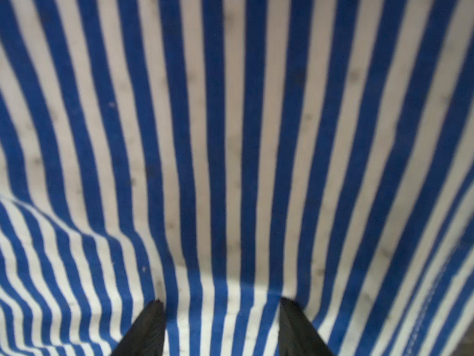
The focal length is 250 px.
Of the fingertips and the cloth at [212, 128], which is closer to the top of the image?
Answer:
the cloth at [212, 128]
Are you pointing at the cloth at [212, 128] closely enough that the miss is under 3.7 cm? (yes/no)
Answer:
no
